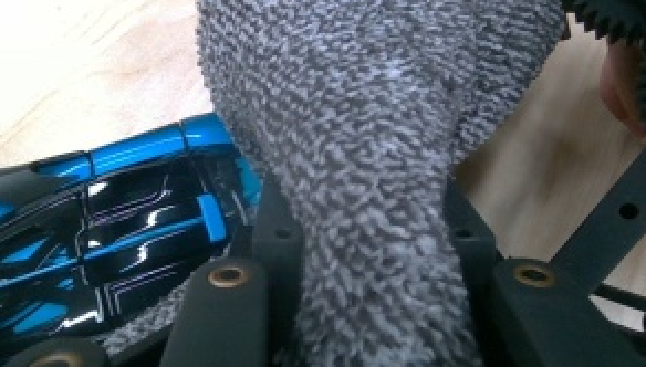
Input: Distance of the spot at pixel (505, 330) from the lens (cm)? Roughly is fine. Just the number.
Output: 6
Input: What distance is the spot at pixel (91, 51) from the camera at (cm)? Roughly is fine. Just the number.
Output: 16
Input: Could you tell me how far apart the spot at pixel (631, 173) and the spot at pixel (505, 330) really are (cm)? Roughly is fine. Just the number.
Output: 6
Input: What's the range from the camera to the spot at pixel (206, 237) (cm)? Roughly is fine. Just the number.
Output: 11
